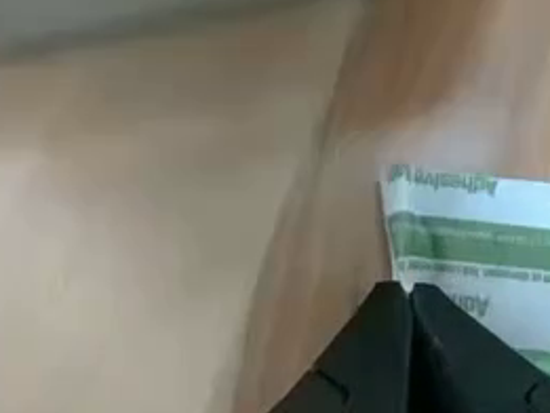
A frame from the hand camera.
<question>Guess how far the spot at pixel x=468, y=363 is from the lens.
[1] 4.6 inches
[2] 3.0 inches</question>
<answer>2</answer>
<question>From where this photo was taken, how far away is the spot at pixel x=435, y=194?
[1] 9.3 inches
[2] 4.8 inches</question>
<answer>2</answer>
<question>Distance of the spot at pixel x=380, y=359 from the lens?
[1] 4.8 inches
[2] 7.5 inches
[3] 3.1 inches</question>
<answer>3</answer>
